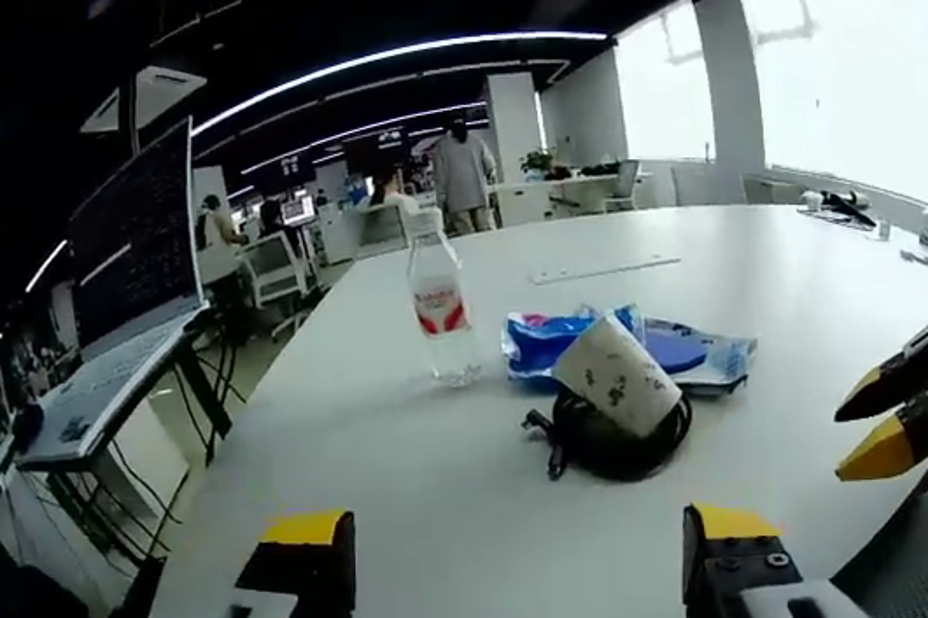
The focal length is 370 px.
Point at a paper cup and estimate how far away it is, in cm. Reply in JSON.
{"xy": [606, 366], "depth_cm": 24.3}
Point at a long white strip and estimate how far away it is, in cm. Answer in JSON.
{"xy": [533, 34], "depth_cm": 322.7}
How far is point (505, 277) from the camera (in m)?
0.671
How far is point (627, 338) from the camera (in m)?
0.247
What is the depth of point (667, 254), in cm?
68.2
